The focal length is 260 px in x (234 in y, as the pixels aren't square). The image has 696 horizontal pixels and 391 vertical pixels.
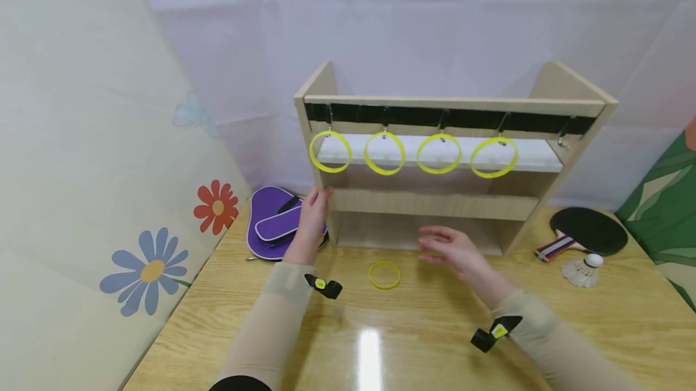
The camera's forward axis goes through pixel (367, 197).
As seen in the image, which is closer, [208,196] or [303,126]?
[303,126]

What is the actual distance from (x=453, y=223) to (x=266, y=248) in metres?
0.456

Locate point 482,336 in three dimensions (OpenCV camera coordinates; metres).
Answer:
(0.169, 0.228, 0.390)

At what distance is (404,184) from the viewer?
0.719 metres

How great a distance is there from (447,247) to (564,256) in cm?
33.8

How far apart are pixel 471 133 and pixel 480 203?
0.547 ft

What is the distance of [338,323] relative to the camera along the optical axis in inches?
19.64

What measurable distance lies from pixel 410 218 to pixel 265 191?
1.389 feet

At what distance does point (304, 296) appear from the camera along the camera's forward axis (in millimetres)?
409

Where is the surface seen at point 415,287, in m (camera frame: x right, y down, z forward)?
(0.099, 0.211, 0.555)

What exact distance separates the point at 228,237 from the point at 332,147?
415 millimetres

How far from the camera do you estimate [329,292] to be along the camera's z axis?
1.442 feet

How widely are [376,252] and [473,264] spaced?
0.252m

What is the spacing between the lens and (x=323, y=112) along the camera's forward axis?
0.367 meters

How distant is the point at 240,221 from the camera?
69.8 cm

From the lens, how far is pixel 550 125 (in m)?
0.358

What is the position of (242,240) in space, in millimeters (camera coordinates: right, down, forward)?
(-311, 121, 654)

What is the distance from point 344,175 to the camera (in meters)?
0.731

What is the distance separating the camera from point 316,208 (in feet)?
1.548
